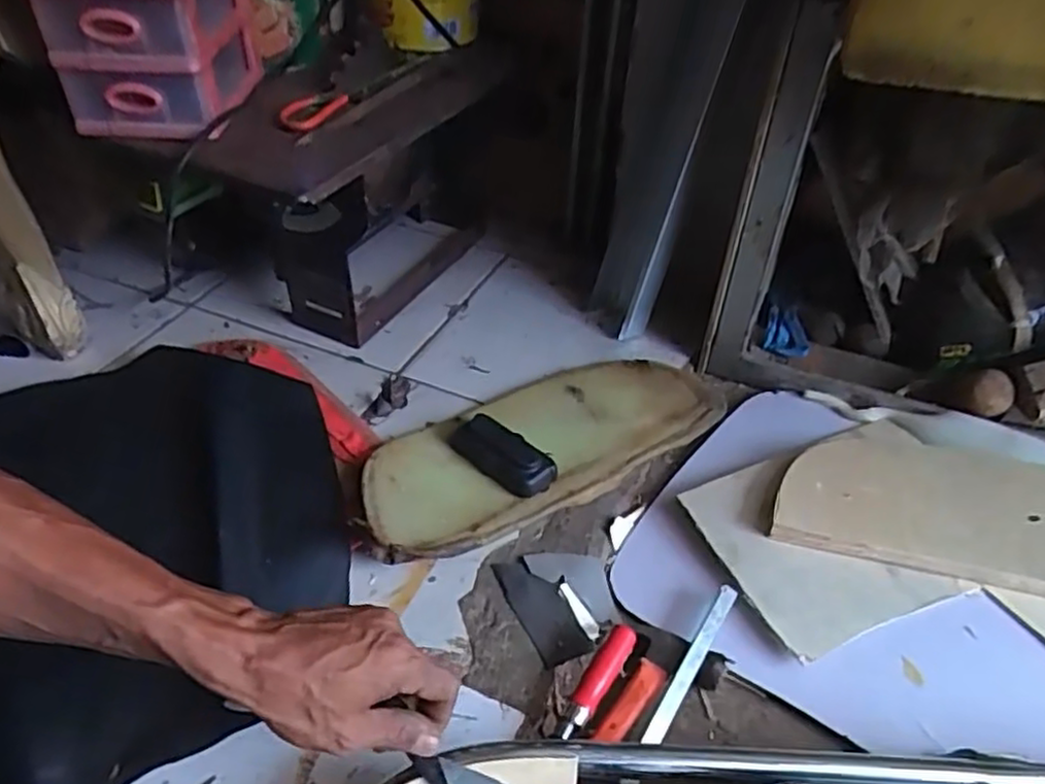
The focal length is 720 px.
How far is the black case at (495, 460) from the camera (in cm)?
71.5
